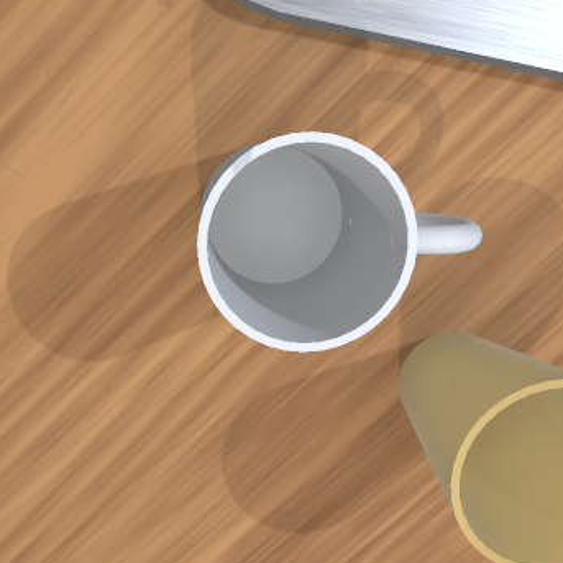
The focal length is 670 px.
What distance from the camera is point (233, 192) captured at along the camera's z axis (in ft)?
1.016

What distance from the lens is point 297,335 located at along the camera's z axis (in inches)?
8.90

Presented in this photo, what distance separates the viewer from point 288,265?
31.9cm

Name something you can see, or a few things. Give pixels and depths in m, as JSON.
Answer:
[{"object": "cup", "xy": [534, 455], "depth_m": 0.302}, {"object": "mug", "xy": [314, 240], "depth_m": 0.318}]

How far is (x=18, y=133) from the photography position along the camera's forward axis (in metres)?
0.298

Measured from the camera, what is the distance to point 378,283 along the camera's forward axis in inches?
9.26

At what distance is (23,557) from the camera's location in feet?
1.101

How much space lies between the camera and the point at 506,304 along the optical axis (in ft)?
1.111
